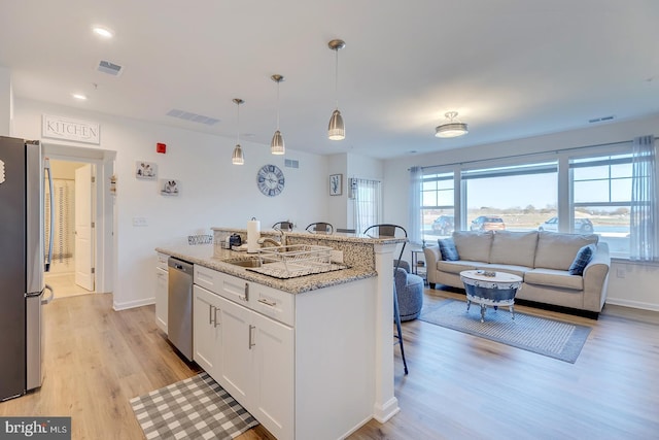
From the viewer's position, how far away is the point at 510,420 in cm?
185

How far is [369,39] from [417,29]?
1.11 feet

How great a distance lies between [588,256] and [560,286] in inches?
19.6

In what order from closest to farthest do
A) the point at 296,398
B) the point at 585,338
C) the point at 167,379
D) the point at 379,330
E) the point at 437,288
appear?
the point at 296,398
the point at 379,330
the point at 167,379
the point at 585,338
the point at 437,288

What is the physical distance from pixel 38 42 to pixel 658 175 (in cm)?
670

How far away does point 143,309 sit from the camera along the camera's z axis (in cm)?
401

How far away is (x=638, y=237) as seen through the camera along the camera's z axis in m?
4.00

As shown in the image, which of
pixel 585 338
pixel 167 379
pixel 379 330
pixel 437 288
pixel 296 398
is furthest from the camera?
pixel 437 288

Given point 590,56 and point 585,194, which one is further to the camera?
point 585,194

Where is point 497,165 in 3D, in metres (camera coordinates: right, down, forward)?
(2.99, -0.97, 5.35)

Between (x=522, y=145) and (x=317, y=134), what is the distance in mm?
3463

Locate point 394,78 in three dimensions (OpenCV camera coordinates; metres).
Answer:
(0.62, -1.33, 2.83)

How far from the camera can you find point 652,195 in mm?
3900

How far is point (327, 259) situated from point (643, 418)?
7.19 ft

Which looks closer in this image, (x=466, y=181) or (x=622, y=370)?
(x=622, y=370)

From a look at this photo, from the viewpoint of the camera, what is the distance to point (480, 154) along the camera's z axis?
18.2 ft

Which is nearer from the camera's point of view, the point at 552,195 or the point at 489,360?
the point at 489,360

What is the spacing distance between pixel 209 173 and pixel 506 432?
462cm

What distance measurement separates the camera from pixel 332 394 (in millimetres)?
1634

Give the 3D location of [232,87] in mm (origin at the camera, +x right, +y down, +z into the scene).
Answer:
(-978, -1335, 3021)

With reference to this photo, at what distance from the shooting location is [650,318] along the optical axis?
362cm

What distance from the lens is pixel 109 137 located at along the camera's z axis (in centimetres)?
386

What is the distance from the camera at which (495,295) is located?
3.45 m
